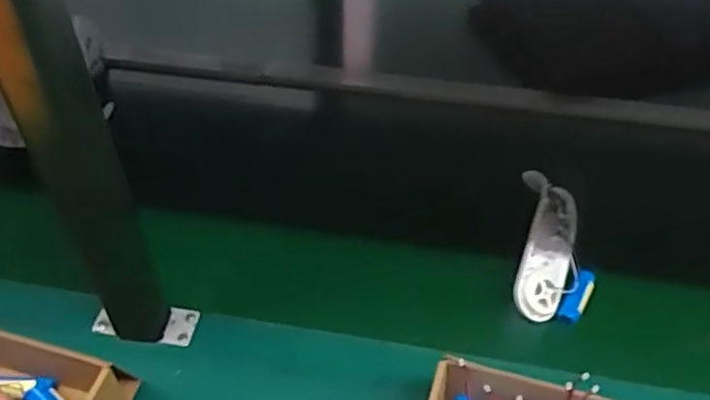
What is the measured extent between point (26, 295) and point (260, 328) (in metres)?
0.253

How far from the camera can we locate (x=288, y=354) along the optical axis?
0.617 metres

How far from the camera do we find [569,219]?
0.681 m

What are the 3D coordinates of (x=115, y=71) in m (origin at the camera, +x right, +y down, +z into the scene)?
(-0.375, -0.202, 1.015)

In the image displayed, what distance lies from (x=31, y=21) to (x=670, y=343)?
0.626 m

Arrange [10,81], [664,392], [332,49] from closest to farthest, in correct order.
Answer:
[10,81]
[664,392]
[332,49]

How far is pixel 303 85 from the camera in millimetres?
936

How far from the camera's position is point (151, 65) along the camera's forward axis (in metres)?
0.994

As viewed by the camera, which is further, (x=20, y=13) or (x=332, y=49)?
(x=332, y=49)

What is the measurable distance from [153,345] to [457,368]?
0.963 feet

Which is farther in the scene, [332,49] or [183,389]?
[332,49]

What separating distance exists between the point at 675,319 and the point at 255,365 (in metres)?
0.419

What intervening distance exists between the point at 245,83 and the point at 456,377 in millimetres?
595

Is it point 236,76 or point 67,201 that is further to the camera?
point 236,76

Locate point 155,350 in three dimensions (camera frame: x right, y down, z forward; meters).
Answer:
(-0.190, 0.144, 0.617)

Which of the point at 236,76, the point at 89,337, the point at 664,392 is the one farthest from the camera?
the point at 236,76

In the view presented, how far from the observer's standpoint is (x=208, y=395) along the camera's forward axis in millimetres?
591

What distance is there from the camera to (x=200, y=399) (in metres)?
0.590

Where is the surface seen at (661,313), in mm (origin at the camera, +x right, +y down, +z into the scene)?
(309, 114, 652)

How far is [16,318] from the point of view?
25.32 inches

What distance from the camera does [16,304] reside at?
2.165 feet

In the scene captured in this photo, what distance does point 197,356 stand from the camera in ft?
2.017

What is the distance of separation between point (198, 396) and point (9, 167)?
0.459 metres
